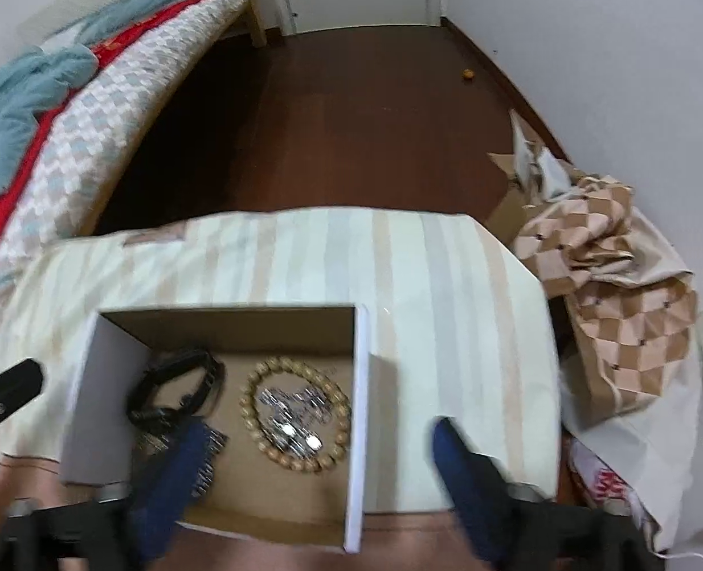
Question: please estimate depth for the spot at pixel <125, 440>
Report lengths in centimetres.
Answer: That's 19.4 cm.

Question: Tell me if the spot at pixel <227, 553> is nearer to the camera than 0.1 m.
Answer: Nope

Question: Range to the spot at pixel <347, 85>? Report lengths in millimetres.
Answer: 1248 mm, roughly.

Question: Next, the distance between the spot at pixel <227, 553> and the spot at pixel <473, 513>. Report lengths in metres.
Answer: Estimated: 0.185 m.

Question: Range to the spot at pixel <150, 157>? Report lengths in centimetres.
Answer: 112.0 cm.

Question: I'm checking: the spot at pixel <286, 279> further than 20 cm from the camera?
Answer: Yep

